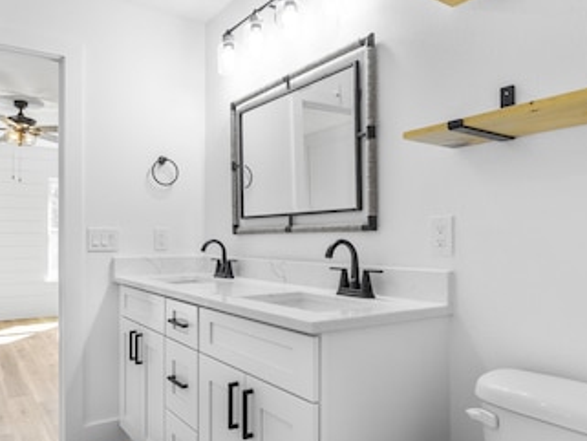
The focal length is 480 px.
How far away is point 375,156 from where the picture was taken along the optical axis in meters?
1.78

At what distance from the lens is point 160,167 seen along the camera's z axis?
260 centimetres

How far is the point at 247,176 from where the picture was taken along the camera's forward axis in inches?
94.9

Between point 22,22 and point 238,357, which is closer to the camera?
point 238,357

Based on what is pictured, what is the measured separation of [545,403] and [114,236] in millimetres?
1995

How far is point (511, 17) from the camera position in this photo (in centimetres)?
142

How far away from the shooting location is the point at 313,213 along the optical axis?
2.03m

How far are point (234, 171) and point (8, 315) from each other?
4808mm

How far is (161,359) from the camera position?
1888 mm

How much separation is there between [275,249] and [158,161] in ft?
2.87

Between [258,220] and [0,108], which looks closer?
[258,220]

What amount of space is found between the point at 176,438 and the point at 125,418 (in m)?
0.64

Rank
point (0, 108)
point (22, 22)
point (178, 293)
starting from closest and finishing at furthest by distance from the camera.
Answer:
1. point (178, 293)
2. point (22, 22)
3. point (0, 108)

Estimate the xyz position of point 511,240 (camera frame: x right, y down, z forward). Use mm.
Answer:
(585, 58, 1412)

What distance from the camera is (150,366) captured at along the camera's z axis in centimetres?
199

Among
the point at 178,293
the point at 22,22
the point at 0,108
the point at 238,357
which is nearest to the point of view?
the point at 238,357

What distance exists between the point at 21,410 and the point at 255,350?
223cm

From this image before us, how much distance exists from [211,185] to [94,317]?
954mm

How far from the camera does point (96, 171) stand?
237 centimetres

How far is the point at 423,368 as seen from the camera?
4.75ft

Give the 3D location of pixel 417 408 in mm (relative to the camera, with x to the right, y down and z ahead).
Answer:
(343, 538, 1416)

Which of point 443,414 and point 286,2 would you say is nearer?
point 443,414

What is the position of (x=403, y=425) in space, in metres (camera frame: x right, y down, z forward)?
(0.29, 0.57, 1.37)
